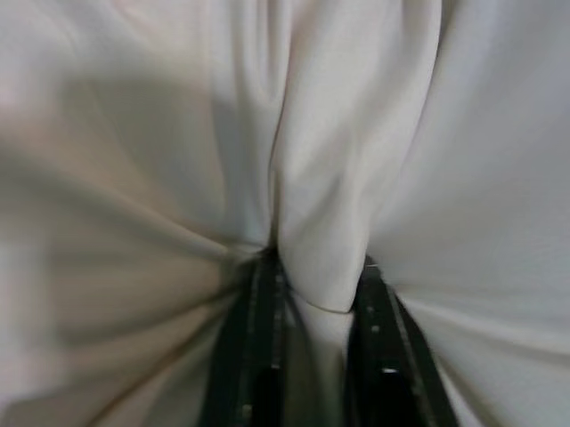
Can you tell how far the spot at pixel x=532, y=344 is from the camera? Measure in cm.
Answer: about 8.7 centimetres
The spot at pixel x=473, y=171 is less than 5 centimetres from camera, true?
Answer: no
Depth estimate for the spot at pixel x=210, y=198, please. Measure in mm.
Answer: about 88 millimetres
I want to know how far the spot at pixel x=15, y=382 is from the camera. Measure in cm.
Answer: about 6.9 centimetres
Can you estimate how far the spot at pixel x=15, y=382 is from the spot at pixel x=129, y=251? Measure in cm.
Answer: about 3.1 centimetres
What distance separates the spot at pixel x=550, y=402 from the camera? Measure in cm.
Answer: about 8.3 centimetres
